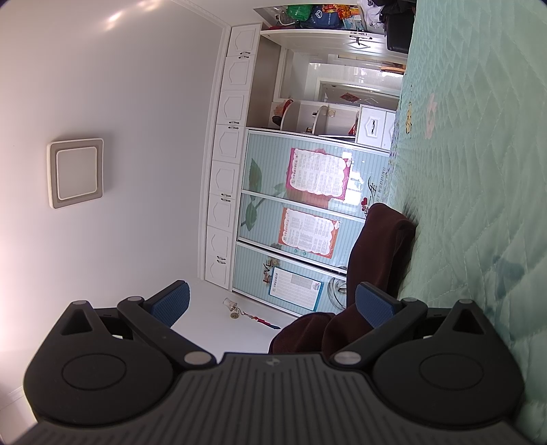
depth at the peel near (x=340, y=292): not found
quilt (x, y): (x=479, y=171)
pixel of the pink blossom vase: no pink blossom vase visible
